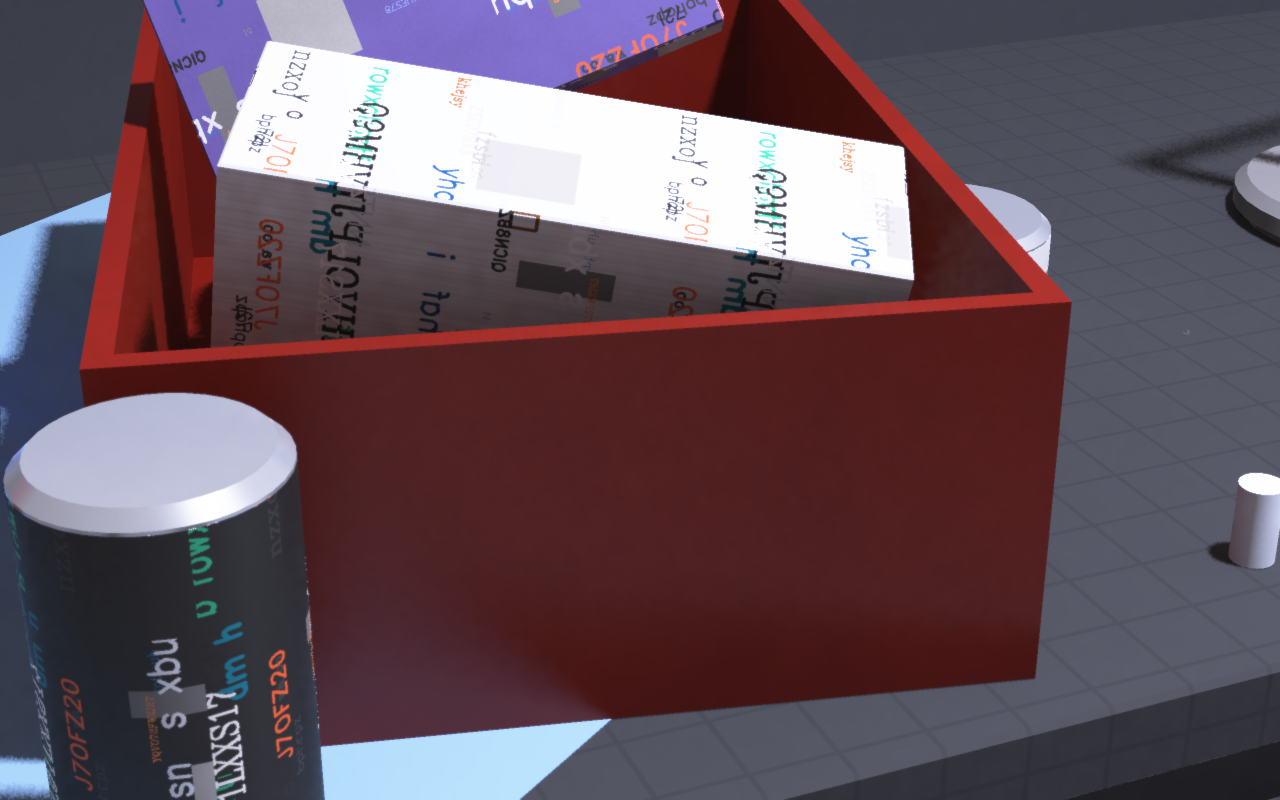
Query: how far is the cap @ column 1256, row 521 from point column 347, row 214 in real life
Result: 305 mm
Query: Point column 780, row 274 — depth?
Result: 569 mm
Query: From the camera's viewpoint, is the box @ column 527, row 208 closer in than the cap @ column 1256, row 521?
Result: Yes
